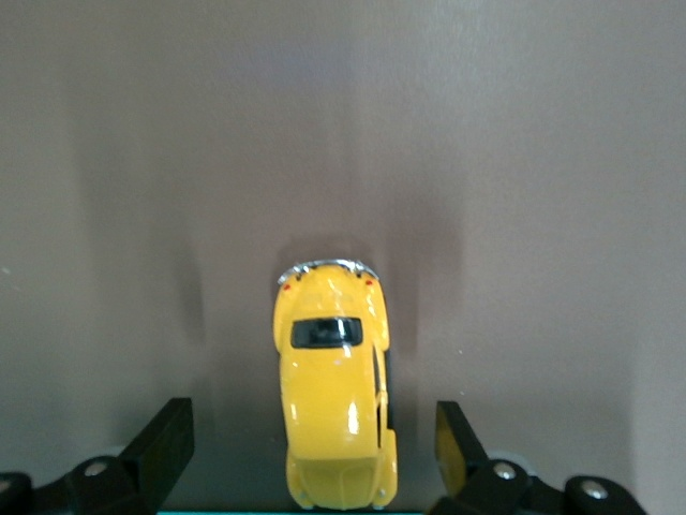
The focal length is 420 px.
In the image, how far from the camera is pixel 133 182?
6.86 inches

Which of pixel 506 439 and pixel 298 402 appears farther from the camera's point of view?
pixel 506 439

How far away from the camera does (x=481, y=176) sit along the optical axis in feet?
0.551

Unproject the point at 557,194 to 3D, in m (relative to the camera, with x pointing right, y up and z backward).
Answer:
(0.086, 0.026, -0.168)

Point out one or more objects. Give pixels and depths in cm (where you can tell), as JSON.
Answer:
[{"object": "car", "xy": [336, 397], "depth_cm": 14.5}, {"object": "thin turquoise strip", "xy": [269, 514]}]

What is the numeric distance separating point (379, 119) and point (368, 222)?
0.136ft

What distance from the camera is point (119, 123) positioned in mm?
171

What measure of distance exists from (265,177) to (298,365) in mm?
77

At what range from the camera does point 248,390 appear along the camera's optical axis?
18.7 centimetres

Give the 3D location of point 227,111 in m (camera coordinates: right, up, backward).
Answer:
(-0.048, 0.060, -0.168)

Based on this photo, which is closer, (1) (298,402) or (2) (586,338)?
(1) (298,402)

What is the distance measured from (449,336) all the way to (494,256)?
0.128 feet

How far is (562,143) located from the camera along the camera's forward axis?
0.540ft

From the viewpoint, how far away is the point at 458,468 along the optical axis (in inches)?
4.66

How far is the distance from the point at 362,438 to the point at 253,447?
0.231ft

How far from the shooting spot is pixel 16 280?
183mm

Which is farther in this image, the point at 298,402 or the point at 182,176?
the point at 182,176

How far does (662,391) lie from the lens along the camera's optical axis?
0.180 metres
